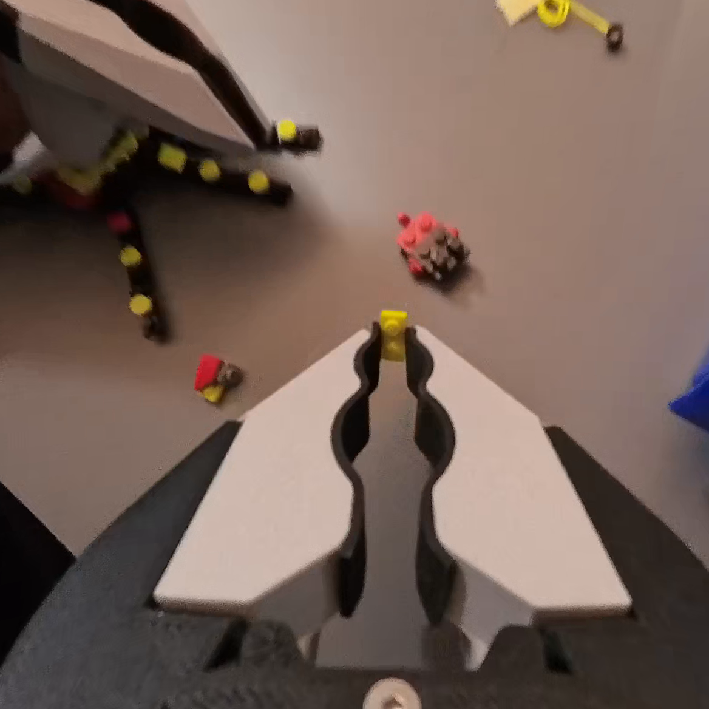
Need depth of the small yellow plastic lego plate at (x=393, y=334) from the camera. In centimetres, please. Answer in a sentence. Looking through the camera, the small yellow plastic lego plate at (x=393, y=334) is about 14.3 centimetres away.
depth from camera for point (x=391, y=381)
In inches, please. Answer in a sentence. From the viewpoint of this photo, point (x=391, y=381) is 7.1 inches away.
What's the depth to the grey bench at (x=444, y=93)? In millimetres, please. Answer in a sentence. The distance between the lens and the grey bench at (x=444, y=93) is 206 millimetres.
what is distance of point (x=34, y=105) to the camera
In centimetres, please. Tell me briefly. The z-distance from the camera to point (x=34, y=105) is 17.3 centimetres.
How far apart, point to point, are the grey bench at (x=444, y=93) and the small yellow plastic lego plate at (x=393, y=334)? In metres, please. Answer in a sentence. Taking depth into account, the grey bench at (x=444, y=93) and the small yellow plastic lego plate at (x=393, y=334) are 0.124 metres apart.
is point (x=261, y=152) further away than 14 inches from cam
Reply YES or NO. NO
